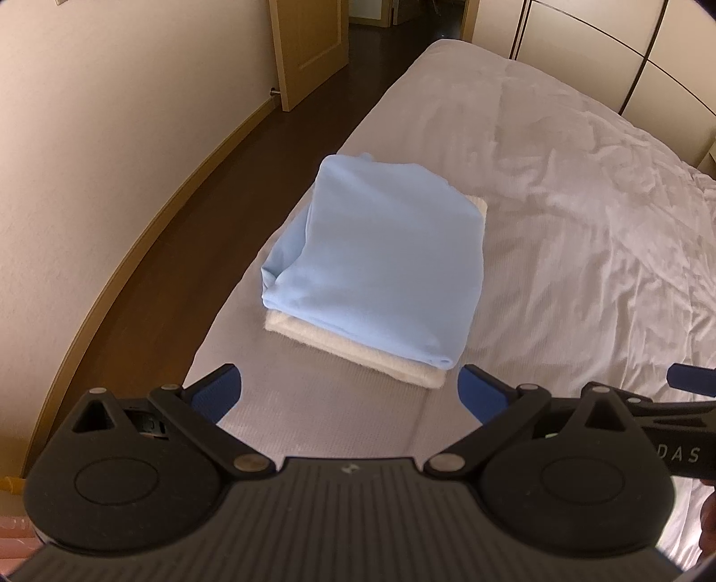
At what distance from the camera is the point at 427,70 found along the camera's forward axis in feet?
2.534

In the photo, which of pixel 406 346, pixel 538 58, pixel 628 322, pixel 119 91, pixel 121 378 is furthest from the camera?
pixel 538 58

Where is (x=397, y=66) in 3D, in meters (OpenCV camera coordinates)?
(0.332, -1.611, 2.004)

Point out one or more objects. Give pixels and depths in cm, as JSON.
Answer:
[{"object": "folded cream garment", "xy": [394, 365], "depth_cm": 36.2}, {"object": "wooden door", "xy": [309, 45], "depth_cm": 147.9}, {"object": "bed", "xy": [559, 188], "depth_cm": 52.2}, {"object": "folded light blue garment", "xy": [381, 264], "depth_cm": 34.6}, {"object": "beige wall", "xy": [90, 134], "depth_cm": 71.9}]

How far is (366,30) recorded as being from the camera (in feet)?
7.931

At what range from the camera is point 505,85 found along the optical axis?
2.558 feet

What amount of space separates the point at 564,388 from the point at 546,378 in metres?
0.037

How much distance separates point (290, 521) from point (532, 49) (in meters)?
2.298

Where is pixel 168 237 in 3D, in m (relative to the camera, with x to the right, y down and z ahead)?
(-0.755, -0.214, 1.225)

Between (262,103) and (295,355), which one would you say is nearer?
(295,355)

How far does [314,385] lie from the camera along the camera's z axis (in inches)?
14.35

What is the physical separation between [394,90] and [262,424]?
76.8 cm

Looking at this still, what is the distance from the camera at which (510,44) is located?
1450mm

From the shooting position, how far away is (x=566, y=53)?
1.297m

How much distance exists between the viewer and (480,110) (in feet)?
2.194

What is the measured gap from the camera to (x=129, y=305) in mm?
1080

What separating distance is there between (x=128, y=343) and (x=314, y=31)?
5.903 ft

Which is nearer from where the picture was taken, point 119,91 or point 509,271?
point 509,271
